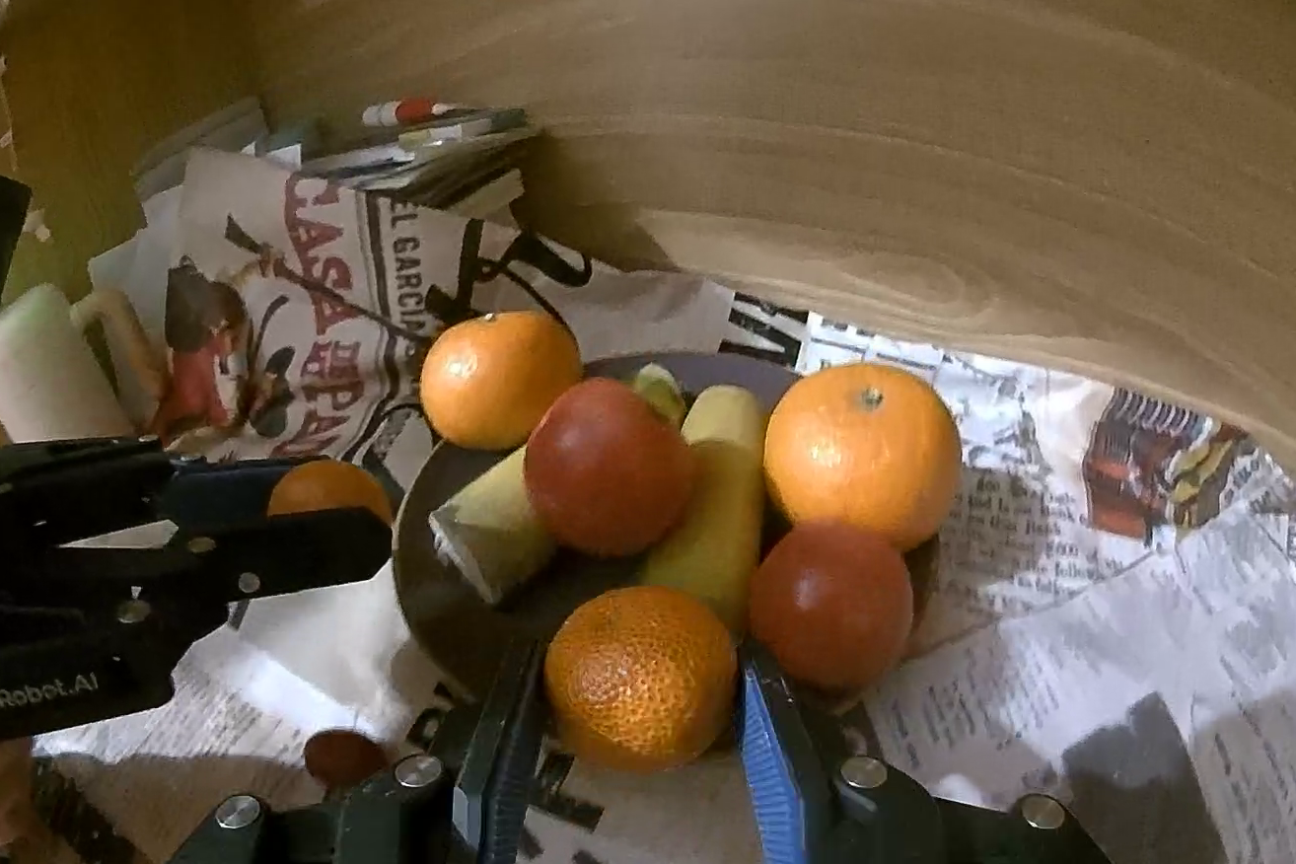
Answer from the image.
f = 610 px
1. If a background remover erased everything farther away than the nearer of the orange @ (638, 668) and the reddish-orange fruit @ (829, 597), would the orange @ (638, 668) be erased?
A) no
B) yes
A)
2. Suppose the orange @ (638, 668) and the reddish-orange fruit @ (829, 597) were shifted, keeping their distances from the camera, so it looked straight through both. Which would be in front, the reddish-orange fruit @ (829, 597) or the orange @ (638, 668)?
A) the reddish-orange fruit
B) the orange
B)
